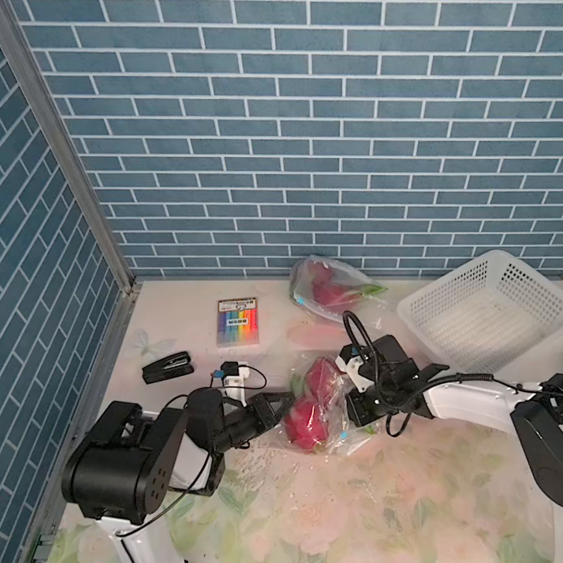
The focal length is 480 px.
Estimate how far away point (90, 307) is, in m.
1.11
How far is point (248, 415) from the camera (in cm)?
85.1
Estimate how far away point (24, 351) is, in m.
0.86
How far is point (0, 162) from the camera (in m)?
0.80
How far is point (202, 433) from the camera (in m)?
0.76
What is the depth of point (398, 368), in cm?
78.3
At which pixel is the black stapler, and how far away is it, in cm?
(177, 365), 104.3 cm
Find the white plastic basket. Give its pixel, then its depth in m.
(489, 310), 1.171 m
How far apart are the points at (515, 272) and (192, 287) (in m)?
0.80
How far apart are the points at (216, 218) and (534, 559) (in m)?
0.95
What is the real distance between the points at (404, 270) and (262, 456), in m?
0.61
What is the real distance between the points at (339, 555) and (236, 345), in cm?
50.6
